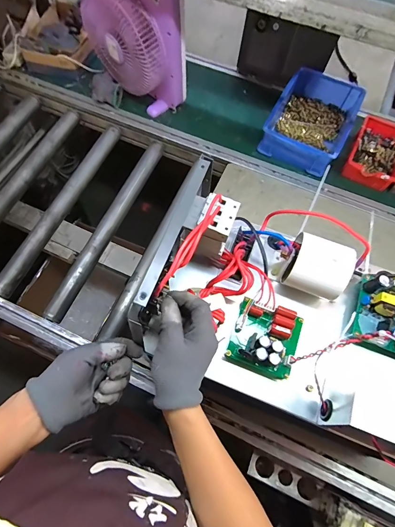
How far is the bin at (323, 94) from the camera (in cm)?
87.7
